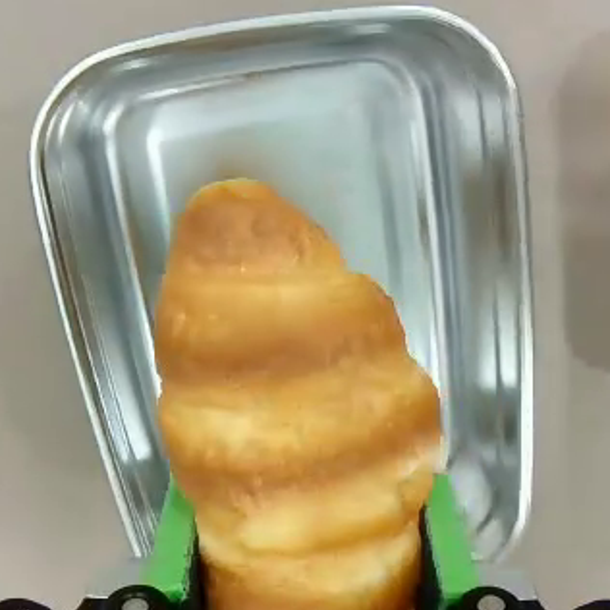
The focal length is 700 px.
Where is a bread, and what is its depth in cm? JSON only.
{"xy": [298, 410], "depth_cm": 11.3}
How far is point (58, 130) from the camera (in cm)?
16.6
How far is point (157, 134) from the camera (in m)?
0.21
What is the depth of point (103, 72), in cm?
16.1
